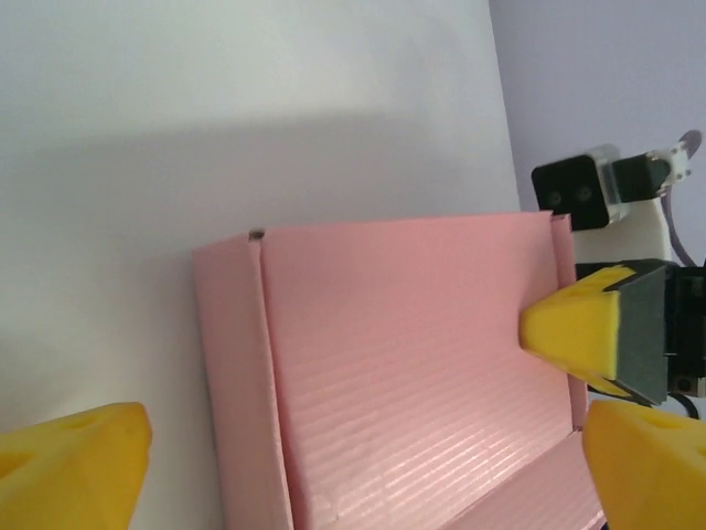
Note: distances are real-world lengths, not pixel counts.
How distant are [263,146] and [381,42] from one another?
145mm

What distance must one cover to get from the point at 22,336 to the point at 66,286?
1.4 centimetres

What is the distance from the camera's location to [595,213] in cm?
20.3

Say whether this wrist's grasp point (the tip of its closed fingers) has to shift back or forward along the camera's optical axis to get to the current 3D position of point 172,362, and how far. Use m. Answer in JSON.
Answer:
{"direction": "forward", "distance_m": 0.031}

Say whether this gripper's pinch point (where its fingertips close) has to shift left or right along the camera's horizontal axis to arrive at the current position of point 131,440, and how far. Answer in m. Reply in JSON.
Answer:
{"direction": "left", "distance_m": 0.047}

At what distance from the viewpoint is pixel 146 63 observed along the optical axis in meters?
0.125

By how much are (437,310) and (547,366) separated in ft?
0.224

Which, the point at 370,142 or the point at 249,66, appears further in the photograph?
the point at 370,142

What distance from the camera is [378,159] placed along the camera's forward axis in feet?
0.817

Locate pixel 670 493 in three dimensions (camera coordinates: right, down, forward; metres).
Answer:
(0.051, 0.036, 0.068)

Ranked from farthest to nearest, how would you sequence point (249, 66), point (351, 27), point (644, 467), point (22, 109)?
1. point (351, 27)
2. point (249, 66)
3. point (22, 109)
4. point (644, 467)

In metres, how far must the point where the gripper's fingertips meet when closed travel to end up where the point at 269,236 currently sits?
0.046

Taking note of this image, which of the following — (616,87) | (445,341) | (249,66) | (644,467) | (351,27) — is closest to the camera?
(644,467)

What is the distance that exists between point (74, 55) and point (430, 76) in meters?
0.287

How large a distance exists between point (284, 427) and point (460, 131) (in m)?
0.365

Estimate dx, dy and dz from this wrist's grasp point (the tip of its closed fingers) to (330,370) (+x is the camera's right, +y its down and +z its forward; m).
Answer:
(-0.007, -0.009, 0.013)

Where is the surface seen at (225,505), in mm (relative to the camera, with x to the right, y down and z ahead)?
(-38, 74, 133)

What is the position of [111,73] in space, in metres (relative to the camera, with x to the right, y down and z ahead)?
(-0.064, -0.052, 0.116)

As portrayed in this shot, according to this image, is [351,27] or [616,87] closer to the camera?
[351,27]

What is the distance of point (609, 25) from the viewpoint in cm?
52.9

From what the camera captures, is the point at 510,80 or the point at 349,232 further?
the point at 510,80

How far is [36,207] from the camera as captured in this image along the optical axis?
9.7 cm

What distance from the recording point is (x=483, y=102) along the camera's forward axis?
1.628ft

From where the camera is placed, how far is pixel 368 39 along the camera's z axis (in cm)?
25.1

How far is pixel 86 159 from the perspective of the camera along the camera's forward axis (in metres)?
0.108

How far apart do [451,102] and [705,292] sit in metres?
0.270

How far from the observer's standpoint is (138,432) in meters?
0.090
